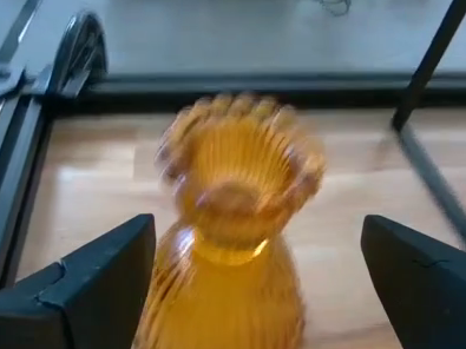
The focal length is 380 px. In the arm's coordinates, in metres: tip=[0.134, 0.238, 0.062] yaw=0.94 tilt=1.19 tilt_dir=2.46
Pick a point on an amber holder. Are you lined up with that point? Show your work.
Amber holder: pixel (229, 231)
Going straight down, the gripper lands at: (261, 230)
Error right in the image ≈ -0.011 m
Error up in the image ≈ -0.017 m
Image right, in the arm's axes = (cos(yaw), sin(yaw)) = (cos(0.94), sin(0.94)) = (0.590, 0.808)
Image up, in the arm's axes = (-sin(yaw), cos(yaw)) = (-0.808, 0.590)
Move = error right × image right + error up × image up = -0.011 × (0.590, 0.808) + (-0.017) × (-0.808, 0.590) = (0.007, -0.019) m
New position = tip + move = (0.134, 0.238) + (0.007, -0.019) = (0.141, 0.219) m
Length of the move = √(0.007² + (-0.019)²) = 0.02025 m
Lined up (within 0.02 m)? 0.02025 ≥ 0.02, so no
